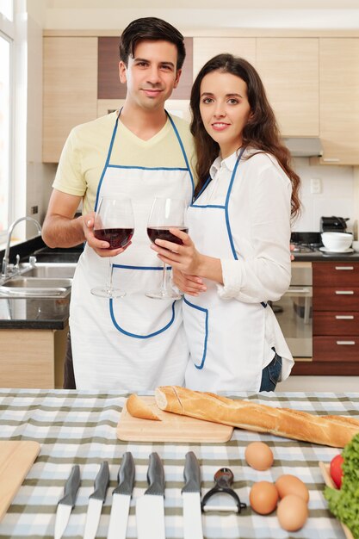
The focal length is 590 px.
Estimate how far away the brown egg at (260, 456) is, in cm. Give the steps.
Edges: (259, 441), (259, 471)
Real span across the view: about 4.6 cm
Span in the image = 471 - 441 = 30 px
Distance from the camera = focal length * real span / span in the image = 590 * 4.6 / 30 = 90.5 cm
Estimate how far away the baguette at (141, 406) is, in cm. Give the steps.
Edges: (129, 395), (159, 420)
Real span across the view: about 7.1 cm
Span in the image = sqrt((159 - 129)^2 + (420 - 395)^2) = 39 px
Distance from the camera = focal length * real span / span in the image = 590 * 7.1 / 39 = 107.4 cm
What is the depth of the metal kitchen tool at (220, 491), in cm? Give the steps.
Edges: (224, 467), (225, 511)
Real span across the view: about 6.3 cm
Span in the image = sqrt((225 - 224)^2 + (511 - 467)^2) = 44 px
Distance from the camera = focal length * real span / span in the image = 590 * 6.3 / 44 = 84.5 cm
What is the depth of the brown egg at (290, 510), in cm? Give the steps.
Edges: (291, 494), (291, 531)
Real span across the view: about 4.9 cm
Span in the image = 531 - 494 = 37 px
Distance from the camera = focal length * real span / span in the image = 590 * 4.9 / 37 = 78.1 cm
